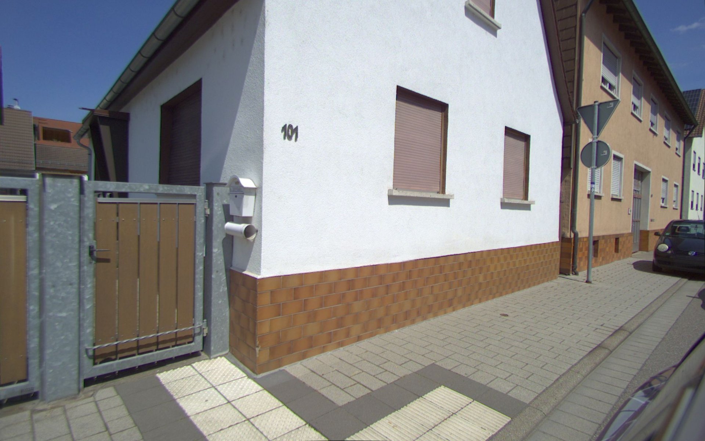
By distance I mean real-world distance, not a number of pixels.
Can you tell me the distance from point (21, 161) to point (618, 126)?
4072cm

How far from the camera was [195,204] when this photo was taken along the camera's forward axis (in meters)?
3.42

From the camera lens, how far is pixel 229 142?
3.71 metres

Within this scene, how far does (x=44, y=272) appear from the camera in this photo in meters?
2.68

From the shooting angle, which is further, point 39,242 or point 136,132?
point 136,132

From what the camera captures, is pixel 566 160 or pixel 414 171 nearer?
pixel 414 171

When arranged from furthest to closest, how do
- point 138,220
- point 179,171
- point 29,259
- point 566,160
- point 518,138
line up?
point 566,160, point 518,138, point 179,171, point 138,220, point 29,259

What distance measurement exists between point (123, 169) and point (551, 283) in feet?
29.0

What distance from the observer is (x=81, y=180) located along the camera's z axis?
279cm

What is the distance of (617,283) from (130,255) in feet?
29.6

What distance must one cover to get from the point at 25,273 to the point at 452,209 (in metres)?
4.63

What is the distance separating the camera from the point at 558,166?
7.95 metres

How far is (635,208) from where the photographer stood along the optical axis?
1315cm

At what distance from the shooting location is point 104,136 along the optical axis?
6.94m

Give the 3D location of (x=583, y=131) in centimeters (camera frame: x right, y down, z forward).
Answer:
(588, -204, 909)

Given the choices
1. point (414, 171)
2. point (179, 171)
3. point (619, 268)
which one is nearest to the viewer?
point (414, 171)

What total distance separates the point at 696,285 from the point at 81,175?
11233mm

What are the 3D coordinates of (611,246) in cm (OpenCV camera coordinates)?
(789, 86, 1089)

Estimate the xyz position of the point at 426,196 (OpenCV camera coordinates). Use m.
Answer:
(1.04, -0.25, 4.80)

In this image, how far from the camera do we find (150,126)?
238 inches

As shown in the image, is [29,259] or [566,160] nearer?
[29,259]

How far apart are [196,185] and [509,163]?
5.34m

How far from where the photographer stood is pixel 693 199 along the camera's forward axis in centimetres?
2486
